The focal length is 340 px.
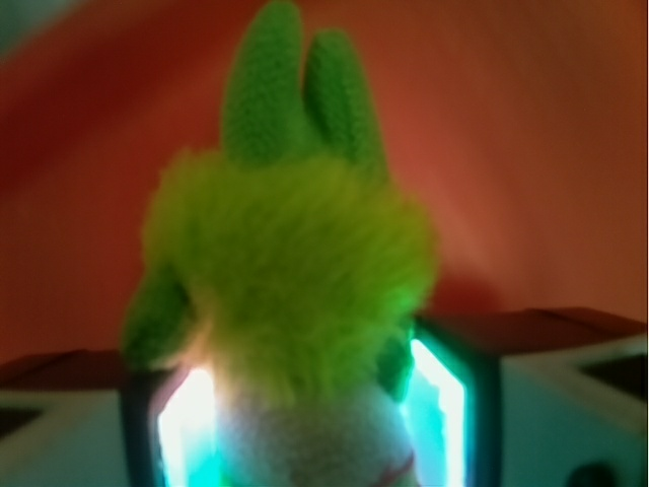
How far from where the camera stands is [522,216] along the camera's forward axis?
7.8 centimetres

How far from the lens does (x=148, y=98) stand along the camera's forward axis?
7.7cm

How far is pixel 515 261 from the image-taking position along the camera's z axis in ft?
0.258

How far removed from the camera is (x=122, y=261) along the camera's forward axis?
7.8 cm

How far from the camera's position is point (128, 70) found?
0.076 meters

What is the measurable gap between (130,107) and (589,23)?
0.118 metres

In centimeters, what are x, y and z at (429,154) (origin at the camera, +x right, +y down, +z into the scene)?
(2.8, -2.2, 7.8)

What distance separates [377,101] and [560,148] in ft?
0.153

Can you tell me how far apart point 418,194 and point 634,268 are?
6.2cm

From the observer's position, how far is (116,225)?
0.078 meters

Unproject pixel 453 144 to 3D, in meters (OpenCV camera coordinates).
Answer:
(0.034, -0.024, 0.078)

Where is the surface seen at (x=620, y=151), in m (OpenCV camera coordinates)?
(0.080, -0.025, 0.078)

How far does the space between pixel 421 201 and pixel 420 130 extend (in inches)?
0.65

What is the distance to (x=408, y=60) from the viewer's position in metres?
0.076

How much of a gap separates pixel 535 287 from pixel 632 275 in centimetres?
2.9

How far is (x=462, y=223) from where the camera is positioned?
78 millimetres

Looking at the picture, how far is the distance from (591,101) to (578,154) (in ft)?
0.048

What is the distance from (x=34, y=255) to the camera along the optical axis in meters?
0.079
